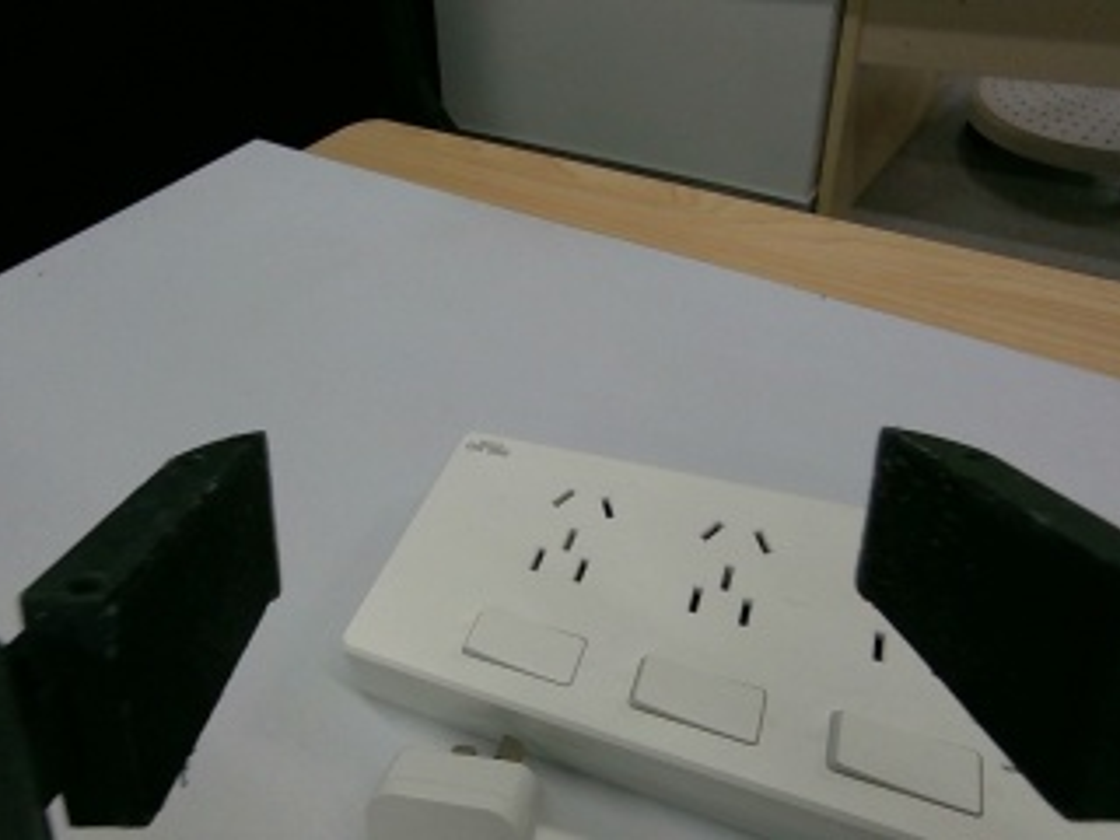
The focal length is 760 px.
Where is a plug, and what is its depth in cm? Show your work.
Position in the image: (456, 796)
Endpoints: (379, 789), (537, 789)
Size in the image = 537 − 379 = 158 px
Real size ≈ 3.3 cm
Distance = focal length × real size / size in the image = 760 × 3.3 / 158 = 15.9 cm
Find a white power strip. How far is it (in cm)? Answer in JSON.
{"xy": [614, 614], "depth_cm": 19.6}
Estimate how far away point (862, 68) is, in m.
1.26
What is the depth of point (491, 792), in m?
0.16
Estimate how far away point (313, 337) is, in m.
0.35
